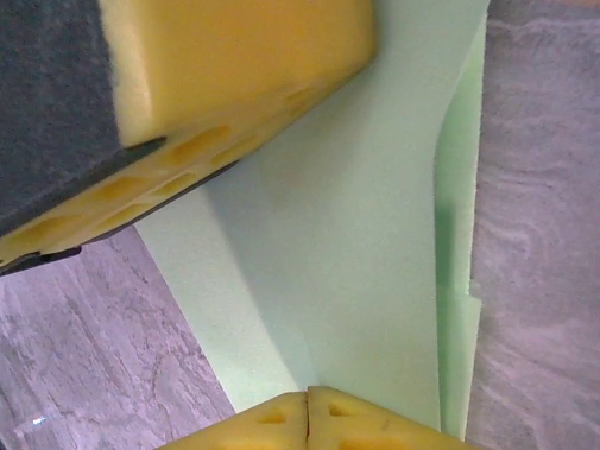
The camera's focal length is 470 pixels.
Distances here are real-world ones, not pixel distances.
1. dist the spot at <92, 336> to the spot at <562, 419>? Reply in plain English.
Somewhere around 5.8 inches.
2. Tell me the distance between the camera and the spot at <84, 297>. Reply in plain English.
Looks like 6.3 inches.
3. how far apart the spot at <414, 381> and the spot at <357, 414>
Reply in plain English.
Approximately 0.4 inches.
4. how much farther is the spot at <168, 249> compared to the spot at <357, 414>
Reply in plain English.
by 1.7 inches
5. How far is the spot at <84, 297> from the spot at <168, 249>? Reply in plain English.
It comes to 2.3 inches.
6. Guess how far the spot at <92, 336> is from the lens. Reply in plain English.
6.4 inches or so.
